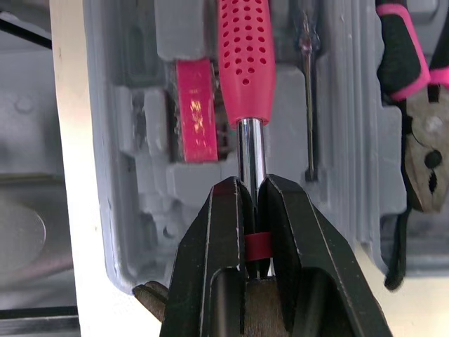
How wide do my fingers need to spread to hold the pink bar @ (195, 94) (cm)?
Approximately 1.5 centimetres

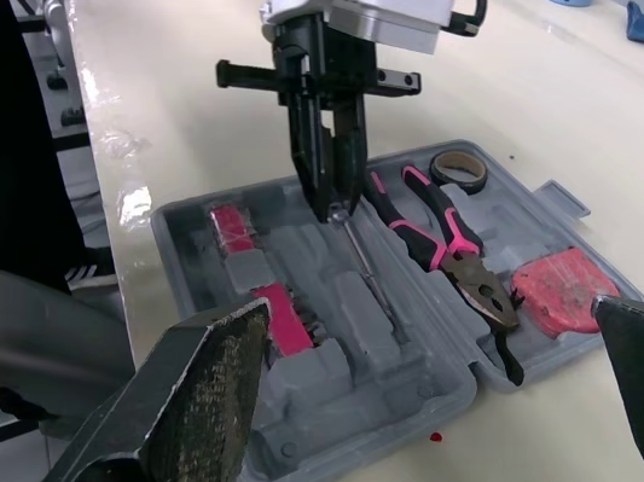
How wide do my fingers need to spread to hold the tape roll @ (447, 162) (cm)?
Approximately 4.2 centimetres

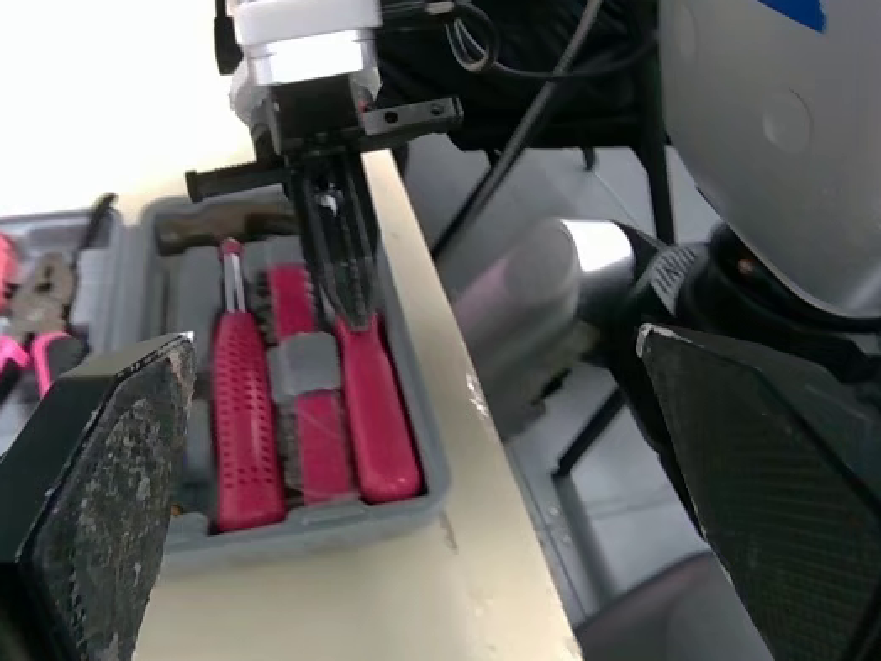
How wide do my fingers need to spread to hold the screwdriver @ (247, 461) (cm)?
Approximately 2.1 centimetres

